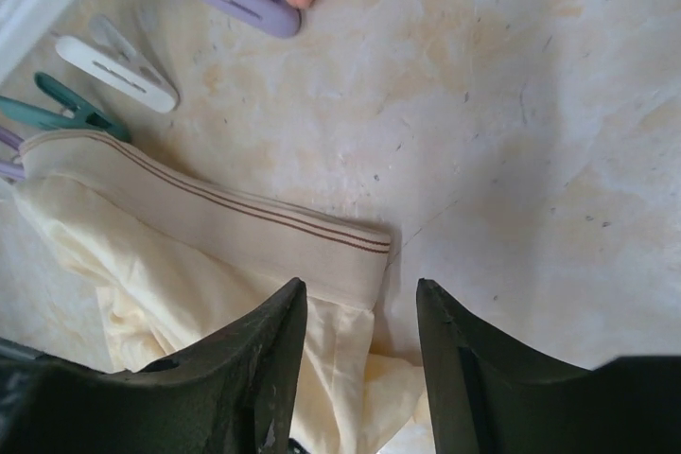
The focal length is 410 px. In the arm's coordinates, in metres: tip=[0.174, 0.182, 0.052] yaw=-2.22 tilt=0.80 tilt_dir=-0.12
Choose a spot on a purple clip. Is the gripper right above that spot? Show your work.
Purple clip: pixel (270, 18)
Spot straight below the gripper: (406, 260)
Error right in the image ≈ -0.056 m
Error up in the image ≈ 0.103 m
Image right, in the arm's axes = (cos(yaw), sin(yaw)) = (cos(-2.22), sin(-2.22)) = (-0.605, -0.797)
Image up, in the arm's axes = (-sin(yaw), cos(yaw)) = (0.797, -0.605)
Move = error right × image right + error up × image up = -0.056 × (-0.605, -0.797) + 0.103 × (0.797, -0.605) = (0.116, -0.018) m
Target = tip + move = (0.174, 0.182) + (0.116, -0.018) = (0.290, 0.164) m
Length of the move = √(0.116² + (-0.018)²) = 0.117 m
Lined up (within 0.02 m)? 0.117 ≥ 0.02, so no
